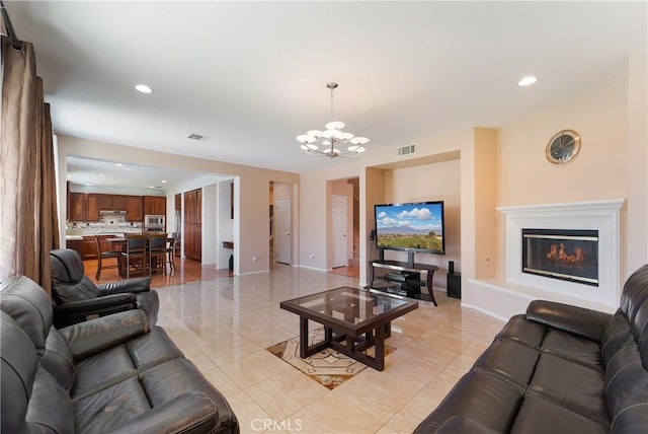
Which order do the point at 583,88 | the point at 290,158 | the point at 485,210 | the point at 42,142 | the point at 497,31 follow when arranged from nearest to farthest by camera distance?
the point at 497,31
the point at 42,142
the point at 583,88
the point at 485,210
the point at 290,158

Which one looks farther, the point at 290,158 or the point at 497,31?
the point at 290,158

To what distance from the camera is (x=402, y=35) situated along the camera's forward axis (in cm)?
196

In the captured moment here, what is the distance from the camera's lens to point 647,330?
123cm

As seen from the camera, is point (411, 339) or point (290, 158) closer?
point (411, 339)

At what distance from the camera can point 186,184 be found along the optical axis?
28.0 ft

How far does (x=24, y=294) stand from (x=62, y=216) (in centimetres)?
379

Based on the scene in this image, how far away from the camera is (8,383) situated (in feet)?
2.53

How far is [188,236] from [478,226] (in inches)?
311

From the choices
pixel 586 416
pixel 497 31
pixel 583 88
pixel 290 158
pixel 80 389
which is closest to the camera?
pixel 586 416

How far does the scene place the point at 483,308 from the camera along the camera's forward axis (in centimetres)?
364

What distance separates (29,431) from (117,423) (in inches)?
18.0

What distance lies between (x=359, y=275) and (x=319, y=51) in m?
4.38

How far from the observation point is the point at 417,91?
111 inches

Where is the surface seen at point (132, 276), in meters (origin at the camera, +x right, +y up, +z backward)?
(-4.23, -1.30, -6.01)

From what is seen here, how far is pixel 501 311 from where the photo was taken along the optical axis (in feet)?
11.1

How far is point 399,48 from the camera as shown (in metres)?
2.10

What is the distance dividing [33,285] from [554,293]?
473cm

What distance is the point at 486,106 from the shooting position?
10.4 feet

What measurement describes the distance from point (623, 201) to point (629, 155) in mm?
570

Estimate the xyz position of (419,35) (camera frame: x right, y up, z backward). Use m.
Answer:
(0.69, 1.30, -1.97)

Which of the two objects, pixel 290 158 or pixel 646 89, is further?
pixel 290 158

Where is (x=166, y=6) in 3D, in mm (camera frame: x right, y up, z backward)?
(-969, 1293, -1679)
